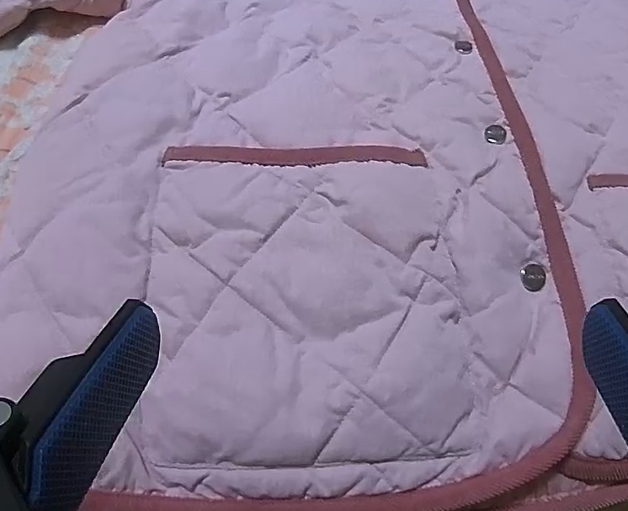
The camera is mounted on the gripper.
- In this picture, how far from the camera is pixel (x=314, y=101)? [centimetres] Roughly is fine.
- 30 cm
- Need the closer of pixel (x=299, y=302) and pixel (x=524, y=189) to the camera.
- Pixel (x=299, y=302)
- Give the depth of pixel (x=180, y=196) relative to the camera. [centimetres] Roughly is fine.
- 25 cm
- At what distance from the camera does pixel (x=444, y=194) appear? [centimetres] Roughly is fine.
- 27 cm
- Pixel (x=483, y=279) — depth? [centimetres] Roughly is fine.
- 24 cm
